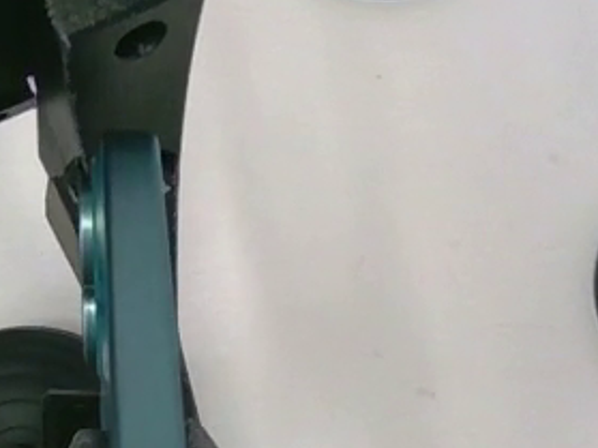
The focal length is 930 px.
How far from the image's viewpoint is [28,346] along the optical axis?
35.8 cm

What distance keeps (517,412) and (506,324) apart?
0.037 m

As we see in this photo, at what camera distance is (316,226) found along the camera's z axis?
15.68 inches

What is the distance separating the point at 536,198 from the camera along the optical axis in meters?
0.417

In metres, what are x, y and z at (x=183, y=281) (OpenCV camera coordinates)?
(-0.049, 0.024, 0.381)

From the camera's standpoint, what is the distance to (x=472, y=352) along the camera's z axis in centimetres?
38.8

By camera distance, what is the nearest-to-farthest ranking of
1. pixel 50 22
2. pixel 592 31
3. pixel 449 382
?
pixel 50 22
pixel 449 382
pixel 592 31

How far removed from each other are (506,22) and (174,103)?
329 mm

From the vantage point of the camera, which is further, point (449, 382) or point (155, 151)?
point (449, 382)

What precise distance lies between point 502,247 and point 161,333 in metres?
0.314

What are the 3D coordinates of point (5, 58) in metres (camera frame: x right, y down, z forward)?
(-0.047, -0.026, 0.146)

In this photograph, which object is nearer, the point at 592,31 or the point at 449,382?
the point at 449,382

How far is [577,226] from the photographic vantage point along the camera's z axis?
415 millimetres

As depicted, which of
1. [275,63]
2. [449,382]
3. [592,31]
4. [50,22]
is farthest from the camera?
[592,31]

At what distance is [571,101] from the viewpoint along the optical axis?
43.7 cm

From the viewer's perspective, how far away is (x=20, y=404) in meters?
0.348

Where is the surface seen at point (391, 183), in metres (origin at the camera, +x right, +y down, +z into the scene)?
(0.038, -0.016, 0.410)

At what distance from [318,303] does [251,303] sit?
0.090 ft

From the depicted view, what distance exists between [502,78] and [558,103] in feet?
0.087

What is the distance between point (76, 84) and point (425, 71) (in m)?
0.319

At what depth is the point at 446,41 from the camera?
44.0cm

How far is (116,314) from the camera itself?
0.362 ft
